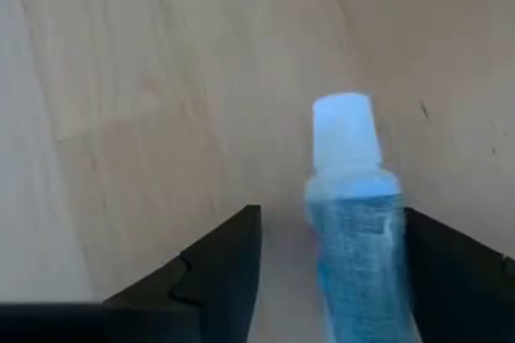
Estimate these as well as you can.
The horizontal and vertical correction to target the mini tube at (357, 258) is 5 millimetres to the right and 0 millimetres down.
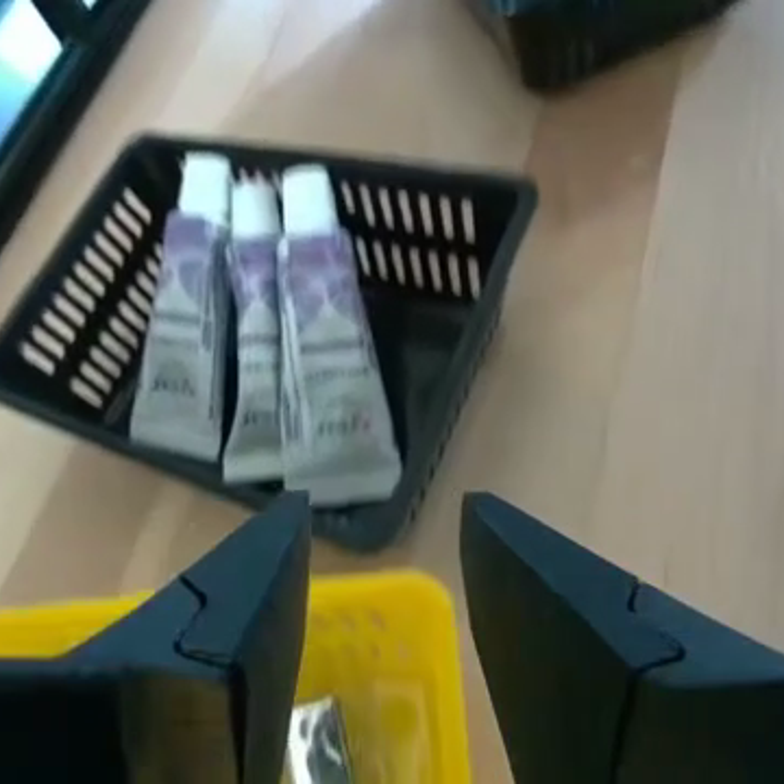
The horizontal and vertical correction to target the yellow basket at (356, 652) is 1 millimetre to the left and 60 millimetres down.
